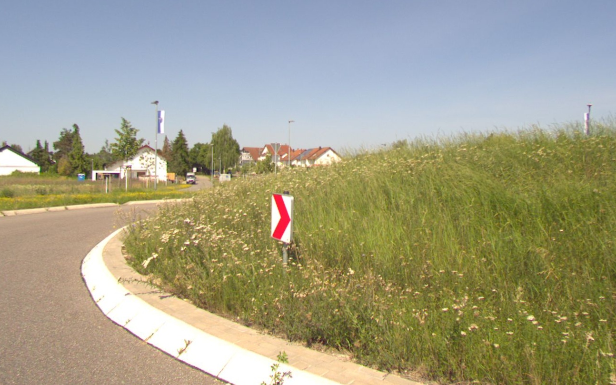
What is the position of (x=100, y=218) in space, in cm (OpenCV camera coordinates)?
(-751, 91, 1704)

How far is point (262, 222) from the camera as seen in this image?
7229 mm

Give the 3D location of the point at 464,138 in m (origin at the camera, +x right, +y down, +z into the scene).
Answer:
(3.56, -1.21, 10.87)

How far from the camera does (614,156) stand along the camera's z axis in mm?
6658

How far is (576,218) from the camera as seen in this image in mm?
4798

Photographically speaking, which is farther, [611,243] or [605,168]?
[605,168]

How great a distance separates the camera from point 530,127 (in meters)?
9.17

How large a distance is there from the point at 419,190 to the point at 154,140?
2810cm

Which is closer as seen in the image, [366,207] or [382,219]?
[382,219]

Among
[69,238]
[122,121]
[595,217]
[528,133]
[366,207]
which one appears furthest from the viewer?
[122,121]

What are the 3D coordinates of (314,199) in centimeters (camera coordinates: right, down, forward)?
(10, 10, 743)

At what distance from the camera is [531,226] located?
480cm

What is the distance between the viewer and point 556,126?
891 cm

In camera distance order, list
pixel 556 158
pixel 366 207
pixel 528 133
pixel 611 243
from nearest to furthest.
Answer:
pixel 611 243
pixel 366 207
pixel 556 158
pixel 528 133

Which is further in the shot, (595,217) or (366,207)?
(366,207)

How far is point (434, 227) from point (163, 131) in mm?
28942

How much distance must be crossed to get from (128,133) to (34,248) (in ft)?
65.1

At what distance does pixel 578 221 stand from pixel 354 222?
7.27ft

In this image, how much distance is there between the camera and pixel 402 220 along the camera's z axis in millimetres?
5455

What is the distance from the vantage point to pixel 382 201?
5.91 m

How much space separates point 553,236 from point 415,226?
1.34 m

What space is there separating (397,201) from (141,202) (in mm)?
20760

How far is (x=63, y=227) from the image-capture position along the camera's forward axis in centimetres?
1390
